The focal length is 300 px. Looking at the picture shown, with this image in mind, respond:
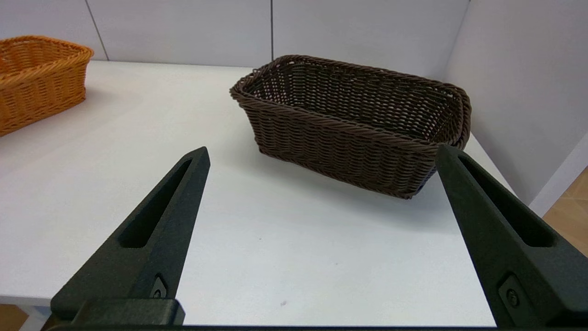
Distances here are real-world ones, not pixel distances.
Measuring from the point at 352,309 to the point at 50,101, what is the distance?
24.43 inches

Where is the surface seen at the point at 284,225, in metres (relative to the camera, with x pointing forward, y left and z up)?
(0.366, -0.021, -0.061)

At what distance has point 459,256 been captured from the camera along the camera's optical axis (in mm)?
333

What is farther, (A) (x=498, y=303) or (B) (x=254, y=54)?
(B) (x=254, y=54)

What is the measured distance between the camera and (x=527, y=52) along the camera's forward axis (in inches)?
17.61

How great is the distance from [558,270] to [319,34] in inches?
27.92

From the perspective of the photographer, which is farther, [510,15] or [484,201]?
[510,15]

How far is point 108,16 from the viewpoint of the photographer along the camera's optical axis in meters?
0.696

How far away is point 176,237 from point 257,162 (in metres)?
0.369

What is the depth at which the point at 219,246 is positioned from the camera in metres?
0.339

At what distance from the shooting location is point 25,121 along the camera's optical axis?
0.516 m

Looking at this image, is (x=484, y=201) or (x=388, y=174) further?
(x=388, y=174)

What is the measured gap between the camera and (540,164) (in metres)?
0.413

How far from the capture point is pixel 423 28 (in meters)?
0.646

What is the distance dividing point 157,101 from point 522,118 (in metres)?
0.655

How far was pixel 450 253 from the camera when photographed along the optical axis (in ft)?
1.105

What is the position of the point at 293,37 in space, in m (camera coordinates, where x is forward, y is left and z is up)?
(0.691, -0.061, 0.327)

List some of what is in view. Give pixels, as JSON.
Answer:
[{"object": "dark brown basket", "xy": [353, 121]}]
